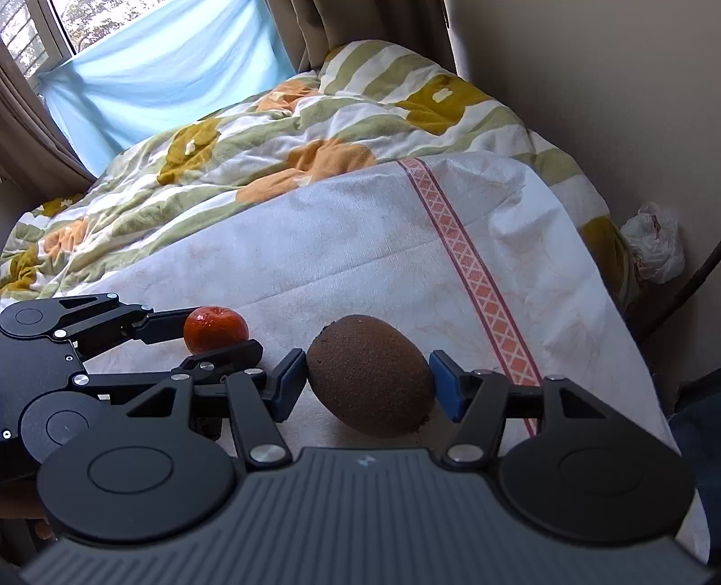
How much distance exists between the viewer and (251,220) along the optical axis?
0.943 feet

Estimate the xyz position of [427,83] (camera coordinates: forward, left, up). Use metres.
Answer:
(0.723, -0.156, 0.478)

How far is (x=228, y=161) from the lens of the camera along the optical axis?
0.711m

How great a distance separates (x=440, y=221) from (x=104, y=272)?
2.792ft

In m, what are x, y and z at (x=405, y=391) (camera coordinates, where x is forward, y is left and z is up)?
(0.119, -0.015, -0.042)

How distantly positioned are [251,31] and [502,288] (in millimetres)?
1424

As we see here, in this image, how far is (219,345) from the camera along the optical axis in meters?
0.173

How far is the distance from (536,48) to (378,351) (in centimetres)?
89.6

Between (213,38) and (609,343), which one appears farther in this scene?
(213,38)

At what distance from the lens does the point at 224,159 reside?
717mm

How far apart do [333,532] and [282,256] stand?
8.74 inches

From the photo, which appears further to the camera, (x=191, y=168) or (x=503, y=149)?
(x=191, y=168)

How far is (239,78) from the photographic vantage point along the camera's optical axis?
117.1 centimetres

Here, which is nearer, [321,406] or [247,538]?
[247,538]

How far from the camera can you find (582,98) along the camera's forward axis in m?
0.558

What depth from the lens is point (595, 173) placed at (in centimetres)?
63.2

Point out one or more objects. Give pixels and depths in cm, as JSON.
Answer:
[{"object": "mandarin", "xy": [215, 327], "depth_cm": 17.4}, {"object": "brown kiwi", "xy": [370, 375], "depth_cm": 12.1}, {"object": "plastic bag", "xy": [653, 243], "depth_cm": 44.0}, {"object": "cloth", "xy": [360, 251], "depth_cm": 23.0}]

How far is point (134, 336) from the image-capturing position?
15.4cm
